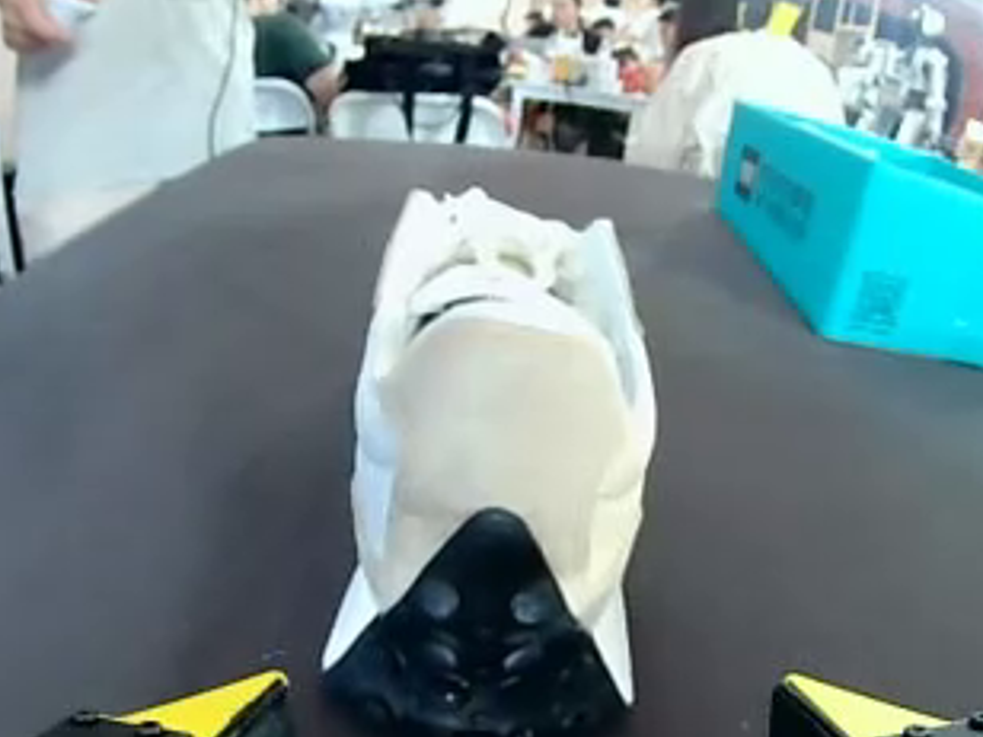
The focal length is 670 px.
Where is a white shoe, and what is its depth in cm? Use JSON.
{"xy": [502, 390], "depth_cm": 13.9}
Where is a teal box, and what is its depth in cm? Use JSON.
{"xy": [898, 250], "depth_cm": 42.2}
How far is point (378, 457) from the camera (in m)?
0.16
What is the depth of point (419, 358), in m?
0.14
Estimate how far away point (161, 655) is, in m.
0.19
